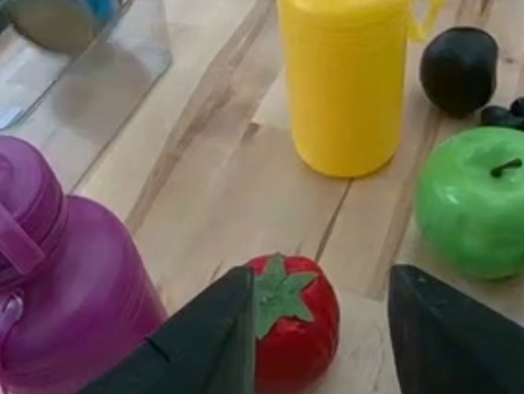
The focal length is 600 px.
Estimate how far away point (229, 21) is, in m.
0.530
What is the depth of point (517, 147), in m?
0.310
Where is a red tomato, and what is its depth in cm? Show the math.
Pixel: (290, 320)
Opposite edges: (290, 256), (300, 391)
Size in pixels = √((300 − 290)² + (391 − 256)²) = 135 px
Real size ≈ 6.4 cm
Distance = focal length × real size / size in pixels = 600 × 6.4 / 135 = 28.4 cm
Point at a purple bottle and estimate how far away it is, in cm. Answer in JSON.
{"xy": [25, 261], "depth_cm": 17.3}
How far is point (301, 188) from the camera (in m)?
0.400
